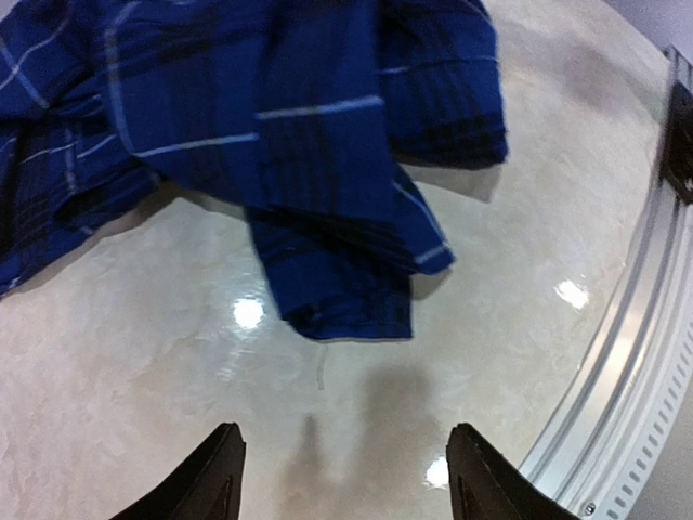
Estimate the camera's range to point x=384, y=465. 18.4 centimeters
If I'm looking through this camera, how far away is point x=232, y=441? 8.6 centimeters
Depth to point x=439, y=504, please. 17.8 centimeters
How far is it from point x=539, y=131 over to point x=270, y=449? 29.4 centimeters
Distance, point x=232, y=441 to point x=521, y=278? 20.0 centimeters
